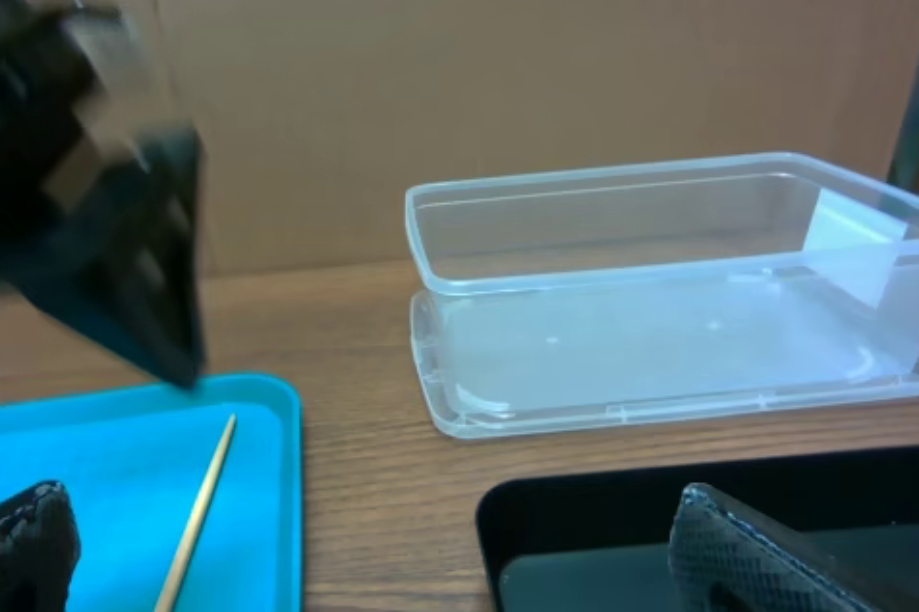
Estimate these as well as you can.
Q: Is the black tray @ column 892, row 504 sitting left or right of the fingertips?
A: Right.
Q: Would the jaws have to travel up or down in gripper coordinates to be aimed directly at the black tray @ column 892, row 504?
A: Down.
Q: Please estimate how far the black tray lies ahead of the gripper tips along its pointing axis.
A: 15.6 centimetres.
